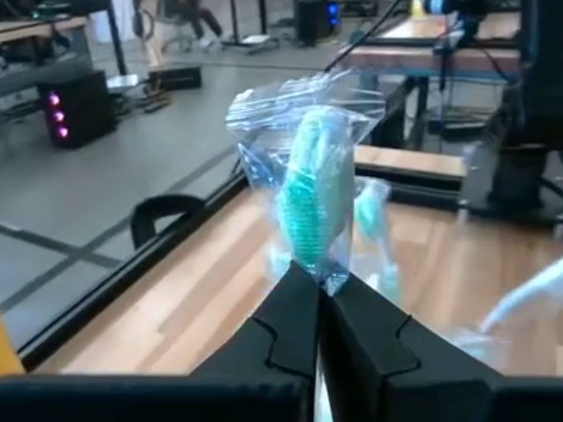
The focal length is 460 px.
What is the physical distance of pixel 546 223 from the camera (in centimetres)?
54.7

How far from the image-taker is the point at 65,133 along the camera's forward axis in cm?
332.1

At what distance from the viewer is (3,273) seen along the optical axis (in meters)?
2.036

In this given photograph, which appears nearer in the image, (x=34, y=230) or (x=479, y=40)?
(x=479, y=40)

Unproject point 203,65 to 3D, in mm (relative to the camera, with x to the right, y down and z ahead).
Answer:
(-862, -1611, 5040)

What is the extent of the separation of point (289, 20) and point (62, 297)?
463.0 centimetres

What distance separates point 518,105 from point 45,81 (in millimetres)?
3442

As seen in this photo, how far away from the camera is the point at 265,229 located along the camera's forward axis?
1.983 feet

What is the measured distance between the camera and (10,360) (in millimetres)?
277

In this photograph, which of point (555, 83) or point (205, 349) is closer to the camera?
point (205, 349)

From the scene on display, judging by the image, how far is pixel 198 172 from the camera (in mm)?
2881

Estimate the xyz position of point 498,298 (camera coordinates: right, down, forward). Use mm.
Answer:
(217, 88, 461)

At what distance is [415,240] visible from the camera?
557 millimetres

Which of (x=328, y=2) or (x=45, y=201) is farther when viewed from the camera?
(x=328, y=2)

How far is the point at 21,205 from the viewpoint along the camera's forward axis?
8.675 ft

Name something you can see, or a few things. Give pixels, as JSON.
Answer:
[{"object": "clear-wrapped teal toothbrush", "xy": [313, 205]}]

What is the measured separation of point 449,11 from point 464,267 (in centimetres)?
123.0

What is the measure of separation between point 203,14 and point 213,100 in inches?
58.68
